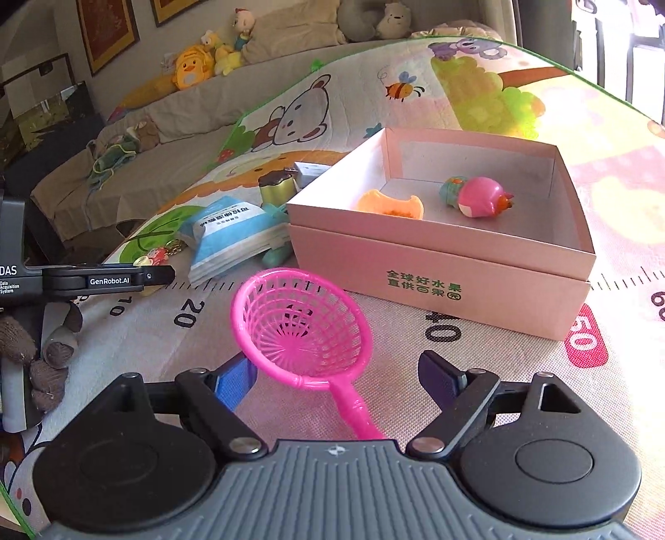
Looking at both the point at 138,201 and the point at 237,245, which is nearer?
the point at 237,245

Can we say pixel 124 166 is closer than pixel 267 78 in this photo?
No

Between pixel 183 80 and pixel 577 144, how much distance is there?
69.76 inches

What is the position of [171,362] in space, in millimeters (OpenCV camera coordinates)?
(-124, 62, 203)

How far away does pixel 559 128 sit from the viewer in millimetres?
323

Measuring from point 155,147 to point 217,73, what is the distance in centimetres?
56.7

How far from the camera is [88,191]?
117.6cm

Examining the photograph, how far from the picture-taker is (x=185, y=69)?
1257mm

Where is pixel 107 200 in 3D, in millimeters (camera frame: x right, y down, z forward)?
(-988, -339, 1037)

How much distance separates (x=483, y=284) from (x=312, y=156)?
0.398 meters

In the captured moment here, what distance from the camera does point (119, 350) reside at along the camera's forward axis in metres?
0.218

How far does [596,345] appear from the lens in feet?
0.485

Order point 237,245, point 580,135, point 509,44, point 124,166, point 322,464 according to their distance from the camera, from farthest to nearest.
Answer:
point 124,166 → point 509,44 → point 580,135 → point 237,245 → point 322,464

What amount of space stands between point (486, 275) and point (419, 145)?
0.210m

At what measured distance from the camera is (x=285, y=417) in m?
0.161

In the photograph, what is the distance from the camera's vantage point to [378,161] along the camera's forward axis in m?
0.319

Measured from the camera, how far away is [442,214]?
28.2 cm

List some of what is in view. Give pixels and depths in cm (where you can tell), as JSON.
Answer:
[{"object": "pink strainer", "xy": [304, 328]}, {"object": "pink box", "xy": [441, 266], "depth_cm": 17.0}]
